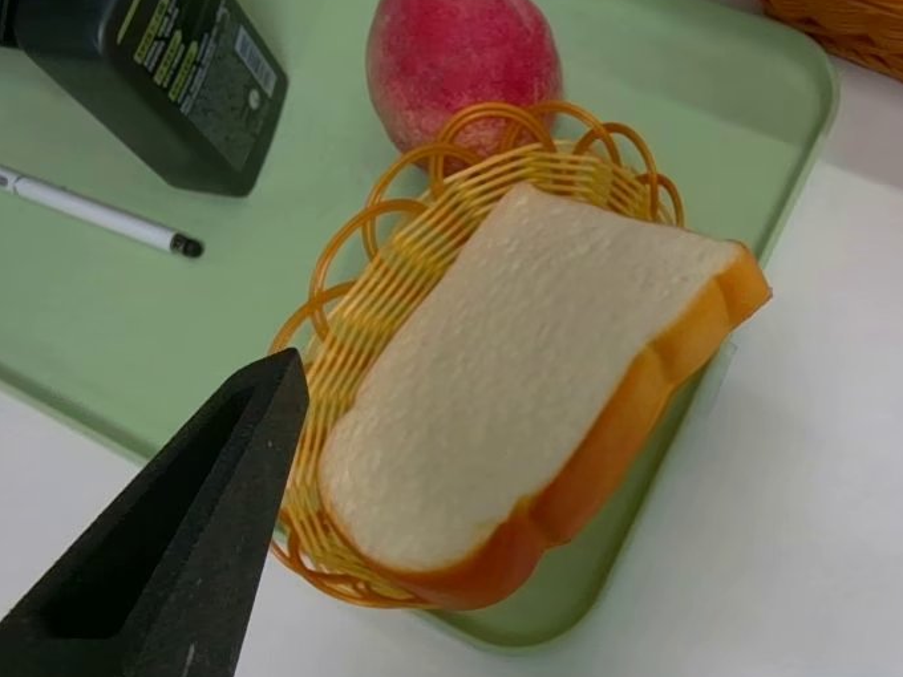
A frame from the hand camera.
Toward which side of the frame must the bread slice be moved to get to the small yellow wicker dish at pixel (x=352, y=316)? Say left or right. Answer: Left
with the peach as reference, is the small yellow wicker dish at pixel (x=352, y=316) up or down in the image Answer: Down
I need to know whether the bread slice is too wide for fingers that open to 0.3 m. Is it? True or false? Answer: False
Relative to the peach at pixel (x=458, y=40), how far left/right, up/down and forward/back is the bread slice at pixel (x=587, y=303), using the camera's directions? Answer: Right: 0.042 m, down: 0.093 m, back: 0.037 m
